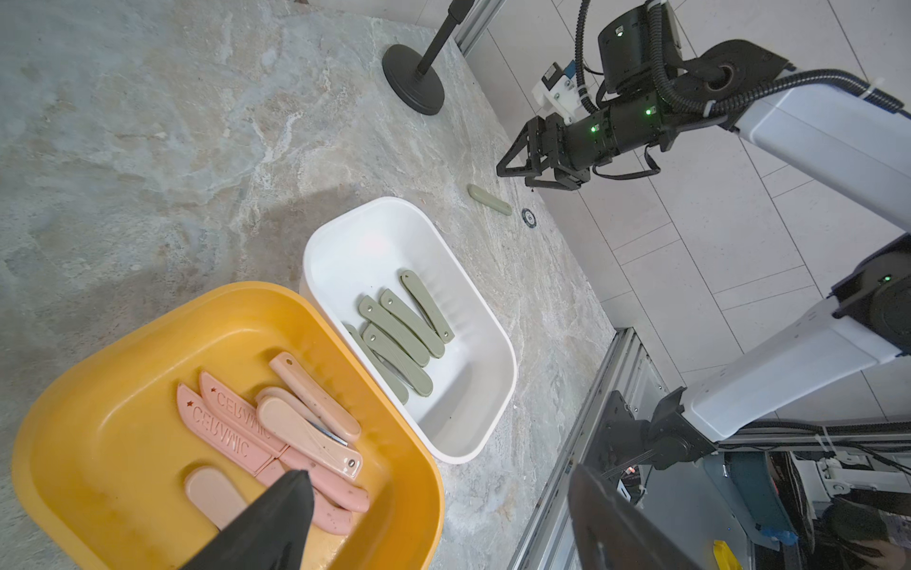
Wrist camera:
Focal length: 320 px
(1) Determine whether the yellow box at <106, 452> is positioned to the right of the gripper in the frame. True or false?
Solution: false
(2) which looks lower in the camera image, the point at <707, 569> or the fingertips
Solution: In the camera image, the point at <707, 569> appears lower than the fingertips.
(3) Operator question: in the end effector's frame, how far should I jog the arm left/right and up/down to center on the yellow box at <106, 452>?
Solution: The sideways and vertical offset from the gripper's axis to the yellow box at <106, 452> is 213 millimetres left and 85 millimetres down.
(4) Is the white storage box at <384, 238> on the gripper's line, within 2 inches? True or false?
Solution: false
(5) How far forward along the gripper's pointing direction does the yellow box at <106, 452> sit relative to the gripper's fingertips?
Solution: Close to 74 millimetres.
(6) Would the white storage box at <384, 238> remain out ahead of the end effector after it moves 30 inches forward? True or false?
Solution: false
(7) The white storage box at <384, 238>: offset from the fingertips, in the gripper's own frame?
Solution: It's 72 millimetres left, 27 millimetres down and 302 millimetres forward in the gripper's frame.
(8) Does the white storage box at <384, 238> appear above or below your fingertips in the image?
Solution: In the image, the white storage box at <384, 238> is above the fingertips.
